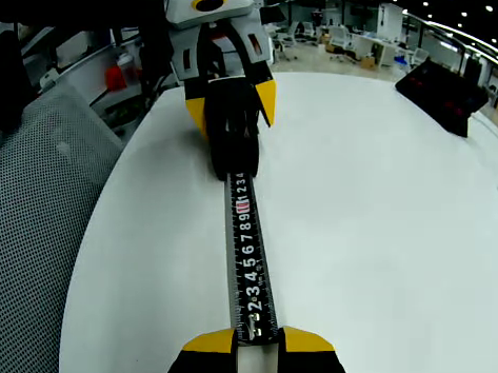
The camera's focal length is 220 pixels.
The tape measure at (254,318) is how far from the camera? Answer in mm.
119

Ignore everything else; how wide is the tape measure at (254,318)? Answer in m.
0.024

